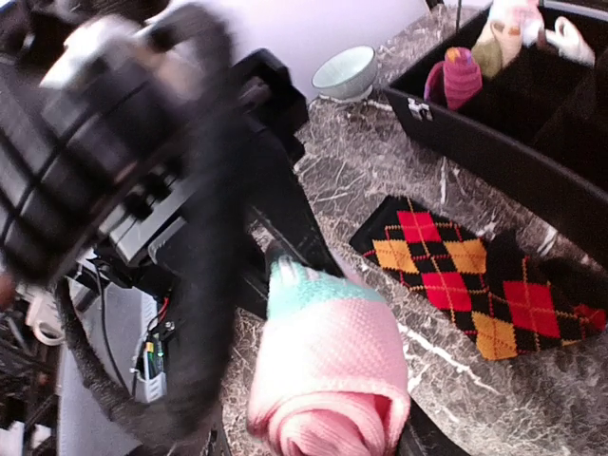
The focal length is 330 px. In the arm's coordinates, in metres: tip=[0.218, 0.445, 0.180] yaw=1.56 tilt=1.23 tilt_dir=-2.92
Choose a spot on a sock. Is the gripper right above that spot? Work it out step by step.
Sock: pixel (486, 52)
Spot straight below the gripper: (296, 393)
Error right in the picture: about 0.185 m
Error up in the picture: about 0.301 m
Picture right, in the arm's axes = (cos(yaw), sin(yaw)) = (cos(1.56), sin(1.56)) = (0.011, 1.000)
Picture up, in the arm's axes = (-sin(yaw), cos(yaw)) = (-1.000, 0.011)
Move = error right * picture right + error up * picture up = 0.185 * (0.011, 1.000) + 0.301 * (-1.000, 0.011) = (-0.299, 0.188) m
Goal = tip + move = (0.218, 0.445) + (-0.299, 0.188) = (-0.081, 0.633) m
Distance to move = sqrt((-0.299)^2 + 0.188^2) = 0.353 m
Lined up (within 0.02 m)? 0.353 >= 0.02, so no
